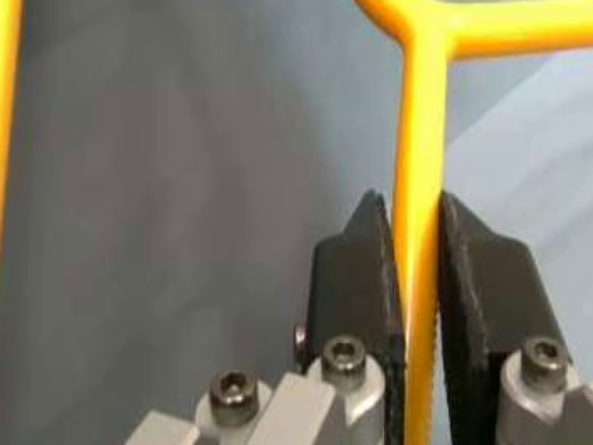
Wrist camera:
- In this picture, how far from the camera is pixel (412,167)? In meters, please. A rough figure will do. Format: JSON
- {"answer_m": 0.13}
- In this picture, how far from the camera is pixel (423,46)? In meters, please. A rough figure will do. Format: JSON
- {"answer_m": 0.13}
- In this picture, how far from the camera is pixel (435,46)? In meters, please. A rough figure will do. Format: JSON
- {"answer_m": 0.13}
- In this picture, how far from the camera is pixel (415,213)? In meters, please. A rough figure will do. Format: JSON
- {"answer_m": 0.12}
- In this picture, how far from the camera is pixel (430,128)? In meters, please. A rough figure will do. Format: JSON
- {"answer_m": 0.13}
- Estimate the true distance between pixel (412,167) and pixel (415,213). In meters, please. A rough figure will do. Format: JSON
- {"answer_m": 0.01}
